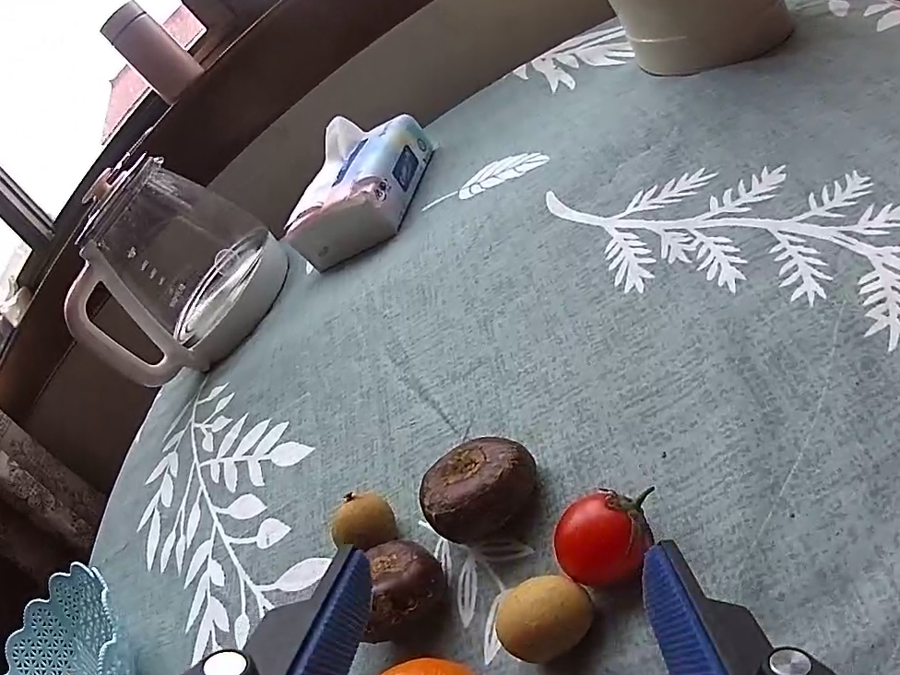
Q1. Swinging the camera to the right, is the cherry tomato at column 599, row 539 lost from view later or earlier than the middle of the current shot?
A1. later

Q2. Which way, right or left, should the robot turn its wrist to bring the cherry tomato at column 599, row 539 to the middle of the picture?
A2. right

